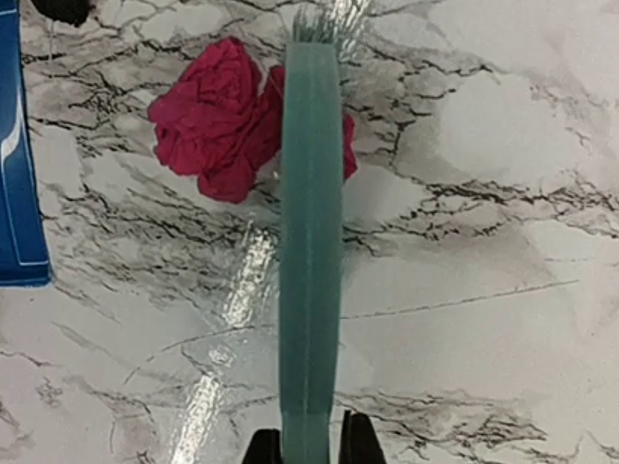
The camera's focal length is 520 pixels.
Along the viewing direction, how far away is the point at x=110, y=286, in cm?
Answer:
Approximately 21.6 centimeters.
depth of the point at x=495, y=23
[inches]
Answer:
Approximately 7.1 inches.
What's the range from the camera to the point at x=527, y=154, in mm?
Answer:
Approximately 196 millimeters.
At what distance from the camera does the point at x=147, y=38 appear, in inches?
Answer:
Approximately 7.3 inches.
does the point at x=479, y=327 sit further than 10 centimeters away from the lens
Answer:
Yes.
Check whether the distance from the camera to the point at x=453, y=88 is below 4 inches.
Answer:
No.
